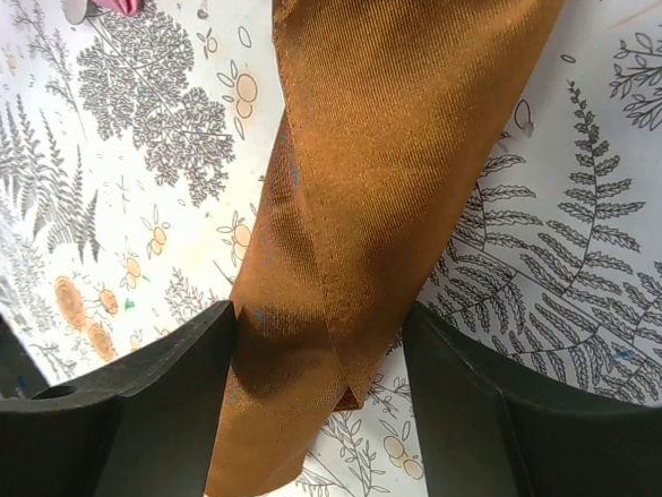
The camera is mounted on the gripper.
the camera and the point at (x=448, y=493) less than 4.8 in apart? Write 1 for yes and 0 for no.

1

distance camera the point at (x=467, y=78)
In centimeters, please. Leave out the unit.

9.4

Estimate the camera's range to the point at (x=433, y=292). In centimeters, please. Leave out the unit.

14.6

